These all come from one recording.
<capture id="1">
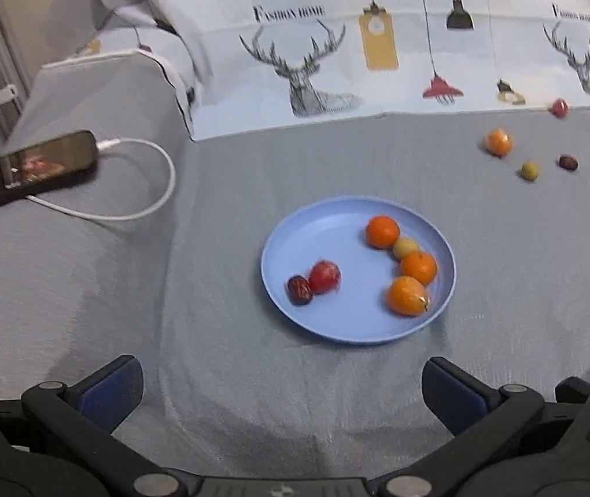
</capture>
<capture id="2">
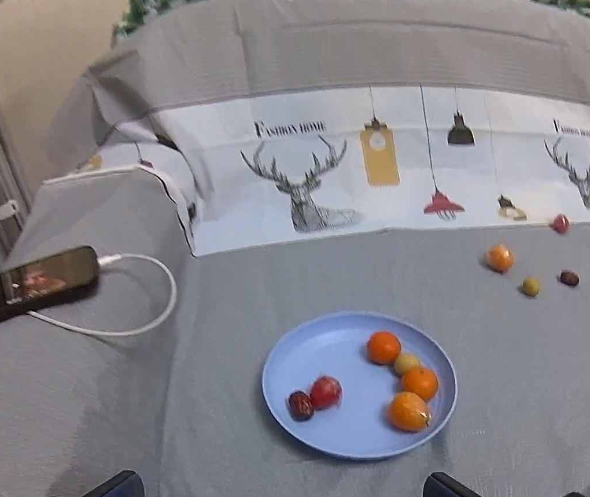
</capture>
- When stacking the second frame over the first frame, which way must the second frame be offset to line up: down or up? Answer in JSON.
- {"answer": "up"}
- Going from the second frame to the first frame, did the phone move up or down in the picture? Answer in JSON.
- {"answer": "up"}
